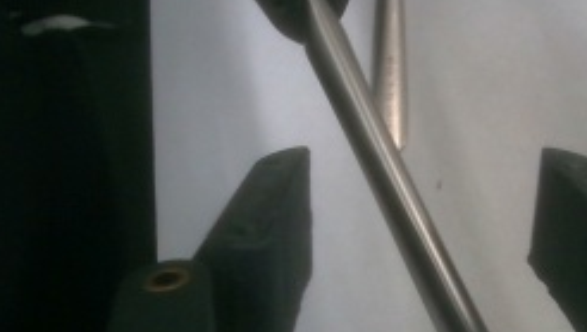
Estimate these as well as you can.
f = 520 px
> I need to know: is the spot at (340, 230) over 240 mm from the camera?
nope
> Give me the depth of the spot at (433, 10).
roughly 205 mm
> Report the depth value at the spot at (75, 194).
roughly 206 mm
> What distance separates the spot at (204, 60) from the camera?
roughly 201 mm
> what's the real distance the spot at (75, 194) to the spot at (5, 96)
roughly 48 mm
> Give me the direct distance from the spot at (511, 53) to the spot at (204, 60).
roughly 120 mm
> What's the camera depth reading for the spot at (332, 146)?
roughly 186 mm
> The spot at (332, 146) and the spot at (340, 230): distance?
roughly 31 mm
